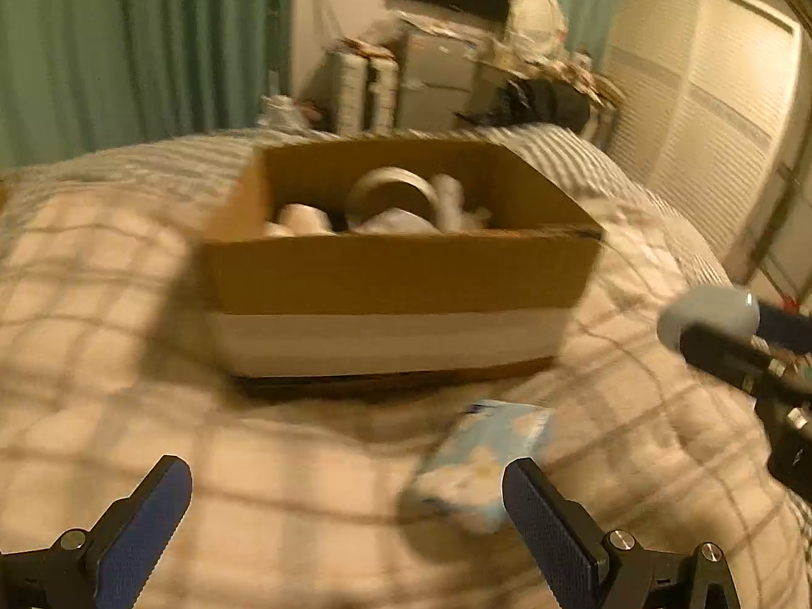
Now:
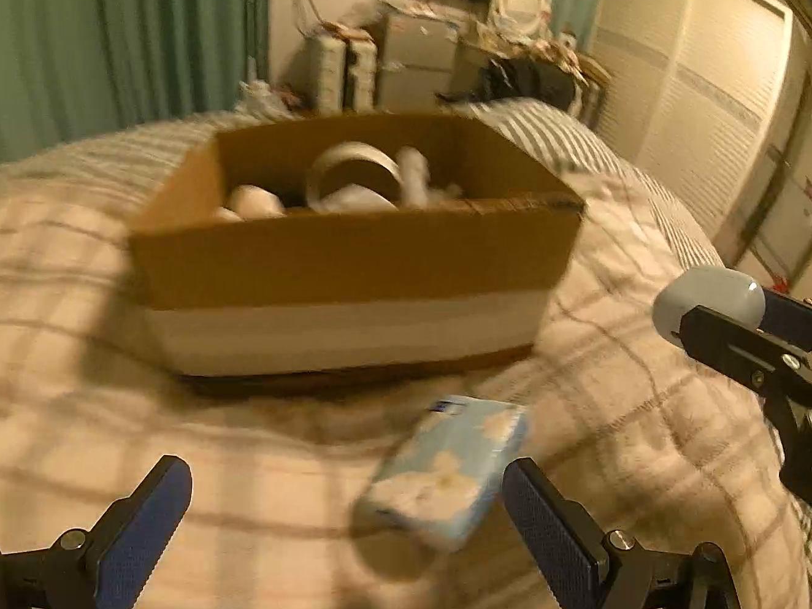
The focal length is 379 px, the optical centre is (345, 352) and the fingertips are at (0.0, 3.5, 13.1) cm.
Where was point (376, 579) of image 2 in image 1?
[420, 561]
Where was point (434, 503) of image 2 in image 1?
[473, 490]
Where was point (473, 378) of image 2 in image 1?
[502, 386]
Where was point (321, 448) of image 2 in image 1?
[367, 445]
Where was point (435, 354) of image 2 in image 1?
[468, 363]
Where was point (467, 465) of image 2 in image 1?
[502, 458]
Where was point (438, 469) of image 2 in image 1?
[476, 462]
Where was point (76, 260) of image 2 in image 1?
[127, 263]
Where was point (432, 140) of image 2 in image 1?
[465, 167]
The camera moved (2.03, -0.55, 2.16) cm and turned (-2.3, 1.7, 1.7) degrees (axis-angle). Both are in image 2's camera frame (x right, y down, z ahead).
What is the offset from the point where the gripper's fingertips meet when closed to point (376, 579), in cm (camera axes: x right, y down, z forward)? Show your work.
Same point in image 1: (420, 561)
Lens distortion: noticeable, but triangulation still works here
With the camera's turn undone = (420, 561) rotated by (2.3, -1.7, -1.7) degrees = (413, 538)
Shift in y = 538 − 579 = -41 px
Pixels from centre = 538 − 352 = 186 px
Depth = (focal length × move down − pixels from centre × move ahead) / shift = (379 × (-0.55) − 186 × 2.16) / (-41) = (-208.45 − 401.76) / (-41) = -610.21 / (-41) = 14.9 cm
Right of the camera ≈ 1.4 cm
Down from the camera ≈ 10.3 cm
Offset = (right, down, depth) − fingertips = (1.4, 10.3, 14.9) − (0.0, 3.5, 13.1) = (1.4, 6.8, 1.8) cm
Would the fingertips close on that exact spot? no
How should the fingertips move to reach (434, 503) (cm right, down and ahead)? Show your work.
Same point in image 1: (473, 490)
Lens distortion: noticeable, but triangulation still works here
With the camera's turn undone = (473, 490) rotated by (2.3, -1.7, -1.7) degrees = (463, 468)
Shift in y = 468 − 503 = -35 px
Pixels from centre = 468 − 352 = 116 px
Depth = (focal length × move down − pixels from centre × move ahead) / shift = (379 × (-0.55) − 116 × 2.16) / (-35) = (-208.45 − 250.56) / (-35) = -459.01 / (-35) = 13.1 cm
Right of the camera ≈ 3.3 cm
Down from the camera ≈ 5.6 cm
Offset = (right, down, depth) − fingertips = (3.3, 5.6, 13.1) − (0.0, 3.5, 13.1) = (3.3, 2.1, 0.0) cm
Would the fingertips close on that exact spot? no
